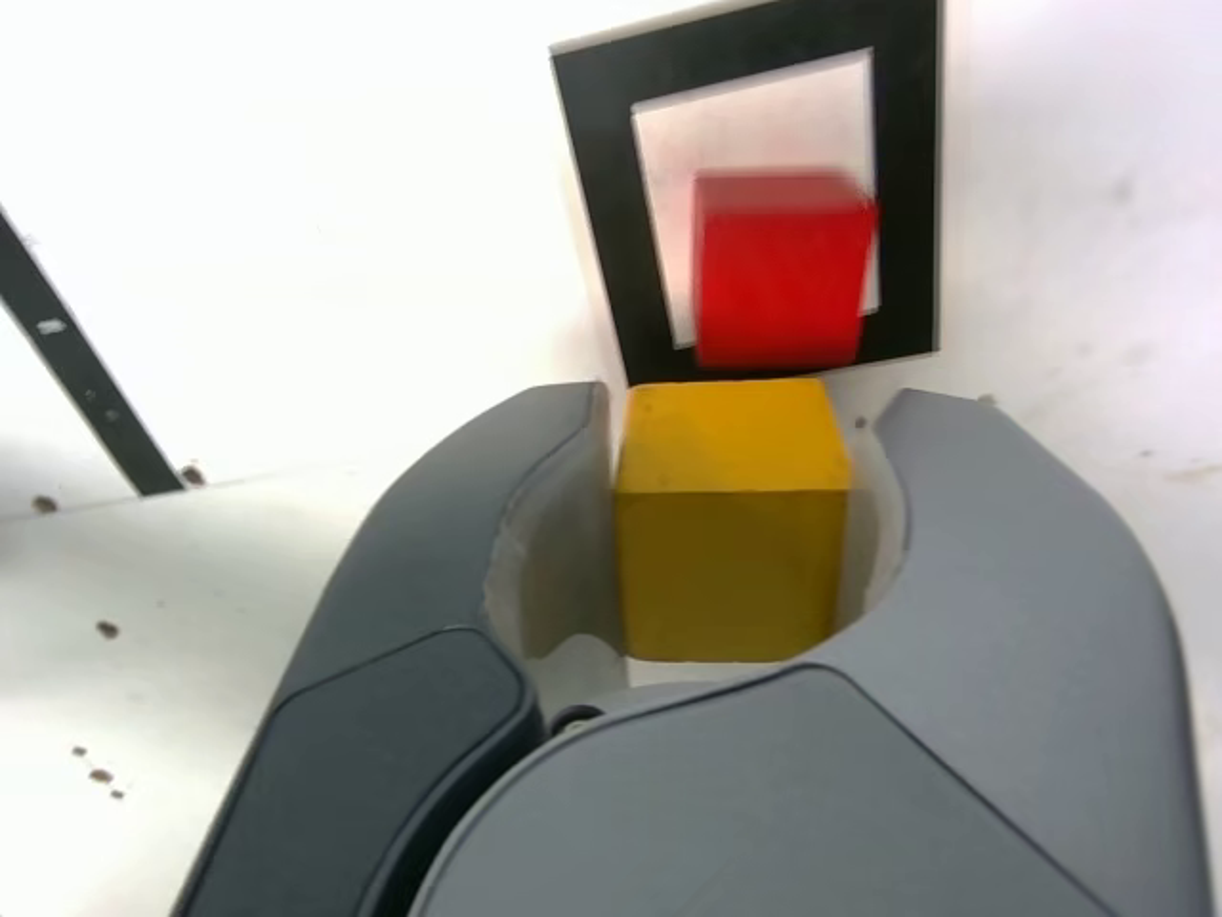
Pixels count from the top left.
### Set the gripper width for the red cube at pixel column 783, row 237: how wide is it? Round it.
~4 centimetres

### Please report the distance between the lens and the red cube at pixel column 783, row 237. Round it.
~17 centimetres

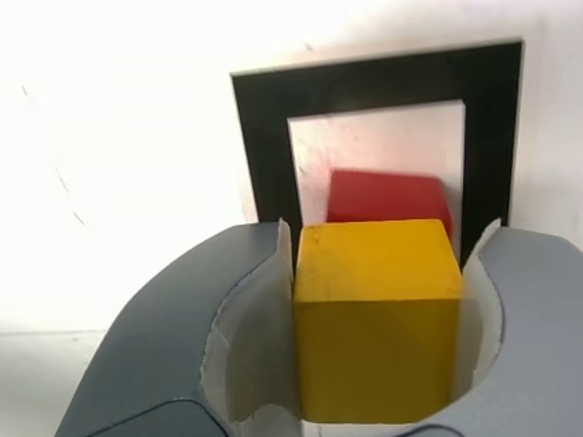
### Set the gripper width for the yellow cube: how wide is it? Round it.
~3 centimetres

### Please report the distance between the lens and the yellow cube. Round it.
~12 centimetres

